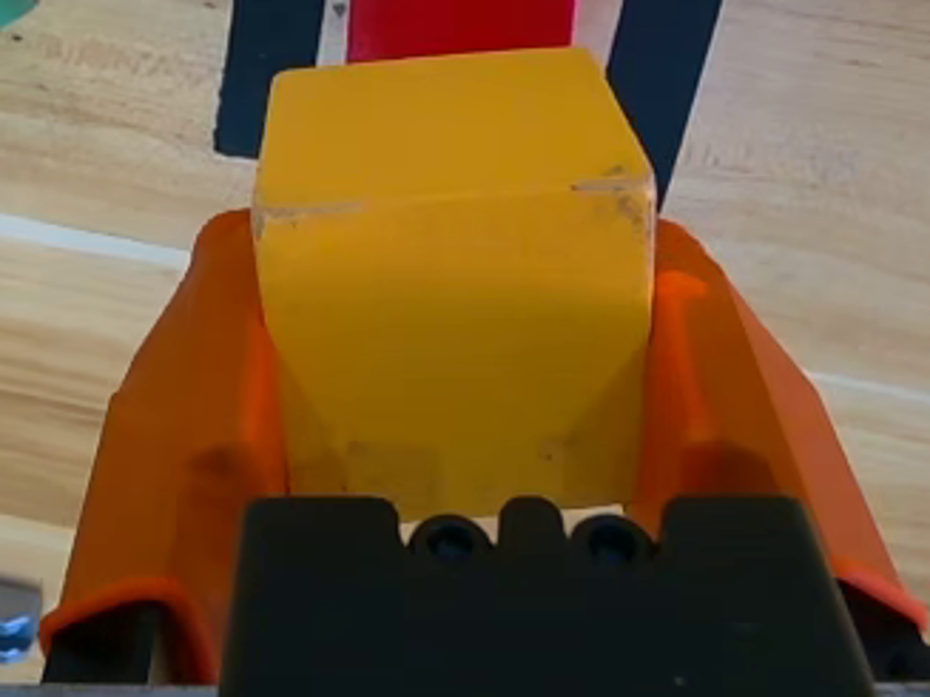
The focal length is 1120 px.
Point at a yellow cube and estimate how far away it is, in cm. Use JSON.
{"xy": [450, 209], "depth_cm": 10.9}
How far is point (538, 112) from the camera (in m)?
0.122
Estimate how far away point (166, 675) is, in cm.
8.8
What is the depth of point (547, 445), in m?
0.123
